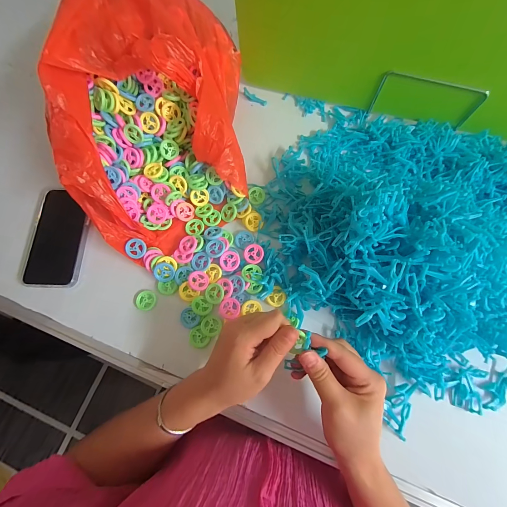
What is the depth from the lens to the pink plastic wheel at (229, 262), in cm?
37.9
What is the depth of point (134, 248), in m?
0.373
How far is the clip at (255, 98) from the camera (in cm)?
47.6
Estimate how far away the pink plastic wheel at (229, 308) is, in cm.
36.3
